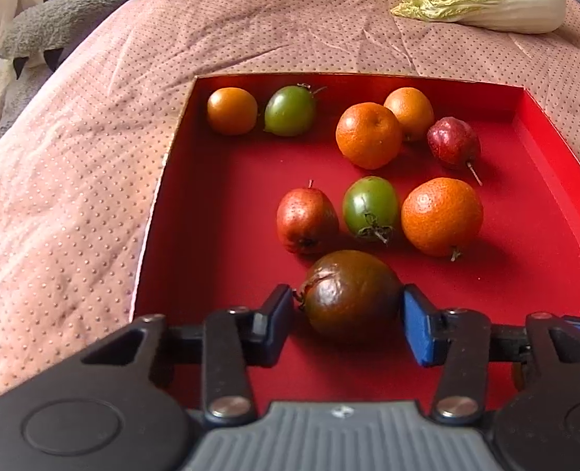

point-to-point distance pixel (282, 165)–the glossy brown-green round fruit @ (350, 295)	11.0 centimeters
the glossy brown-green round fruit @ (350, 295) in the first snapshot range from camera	14.0 centimeters
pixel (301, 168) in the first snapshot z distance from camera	22.5 centimeters
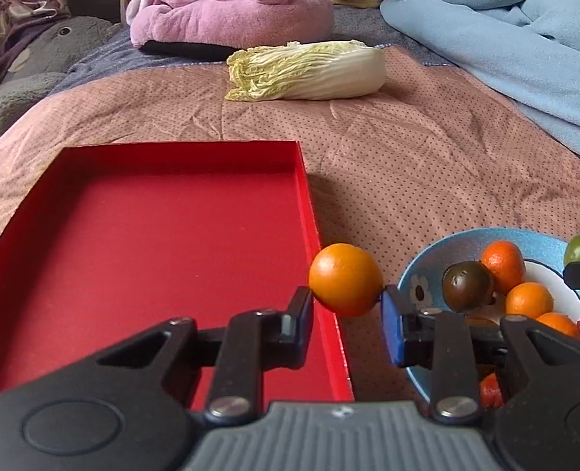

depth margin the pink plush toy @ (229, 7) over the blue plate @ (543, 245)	24.9 centimeters
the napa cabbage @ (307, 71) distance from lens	45.4 centimeters
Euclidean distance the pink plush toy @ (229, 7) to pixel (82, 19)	95.6 centimeters
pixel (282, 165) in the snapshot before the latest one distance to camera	22.6 centimeters
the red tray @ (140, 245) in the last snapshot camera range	28.6 centimeters
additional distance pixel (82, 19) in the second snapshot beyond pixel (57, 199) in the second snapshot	77.4 centimeters
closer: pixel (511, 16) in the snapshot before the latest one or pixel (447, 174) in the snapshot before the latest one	pixel (447, 174) in the snapshot before the latest one
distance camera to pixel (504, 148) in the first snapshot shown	23.6 centimeters
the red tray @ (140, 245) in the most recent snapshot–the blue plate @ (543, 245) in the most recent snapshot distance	32.2 centimeters
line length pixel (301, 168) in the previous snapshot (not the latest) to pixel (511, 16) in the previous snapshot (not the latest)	30.8 centimeters
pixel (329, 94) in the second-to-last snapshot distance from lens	24.4 centimeters
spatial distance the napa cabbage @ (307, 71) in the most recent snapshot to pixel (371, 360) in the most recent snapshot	36.4 centimeters
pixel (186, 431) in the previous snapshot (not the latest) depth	5.7 centimeters
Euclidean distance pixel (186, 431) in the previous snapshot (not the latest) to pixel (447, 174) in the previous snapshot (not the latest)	21.3 centimeters
